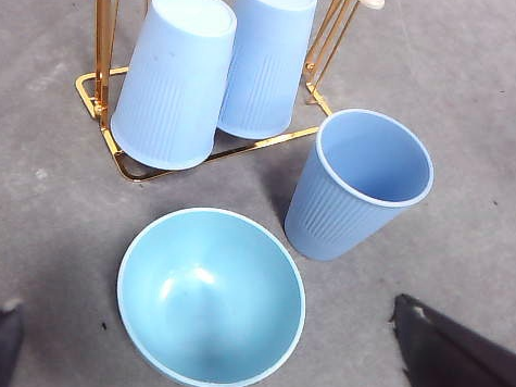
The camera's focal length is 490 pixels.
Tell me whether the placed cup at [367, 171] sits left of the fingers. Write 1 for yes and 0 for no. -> 0
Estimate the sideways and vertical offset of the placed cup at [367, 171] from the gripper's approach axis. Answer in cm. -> right: 12.3 / down: 4.9
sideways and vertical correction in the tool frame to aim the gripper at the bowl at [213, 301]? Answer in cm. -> right: 0.1 / down: 12.7
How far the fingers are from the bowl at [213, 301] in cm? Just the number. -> 23.8
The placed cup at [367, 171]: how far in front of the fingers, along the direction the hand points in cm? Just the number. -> 26.6
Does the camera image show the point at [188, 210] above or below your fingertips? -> above
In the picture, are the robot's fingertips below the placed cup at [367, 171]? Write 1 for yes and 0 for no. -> 1
